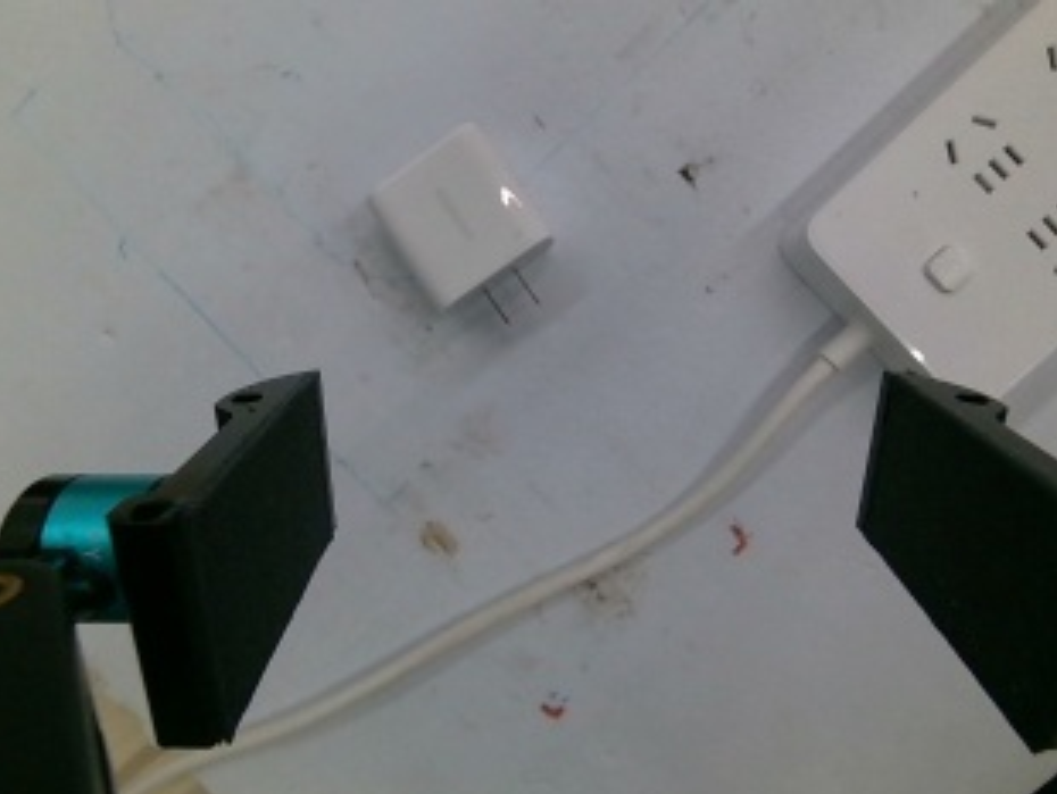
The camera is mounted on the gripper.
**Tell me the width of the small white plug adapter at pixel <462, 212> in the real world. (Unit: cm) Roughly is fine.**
4

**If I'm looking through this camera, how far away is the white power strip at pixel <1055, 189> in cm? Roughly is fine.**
23

